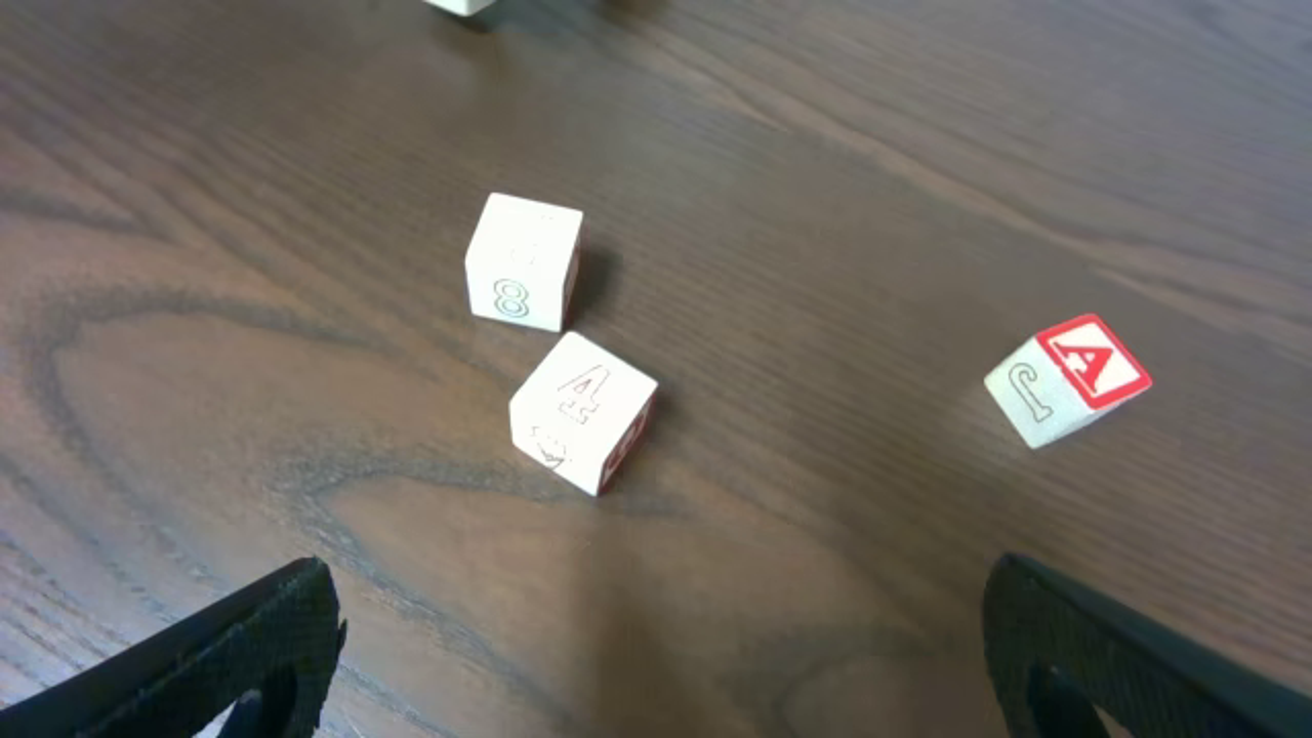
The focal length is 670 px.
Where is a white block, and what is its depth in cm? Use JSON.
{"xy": [581, 406], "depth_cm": 17.5}
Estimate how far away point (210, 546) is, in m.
0.174
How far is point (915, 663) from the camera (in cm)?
18.5
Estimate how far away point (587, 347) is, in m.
0.184
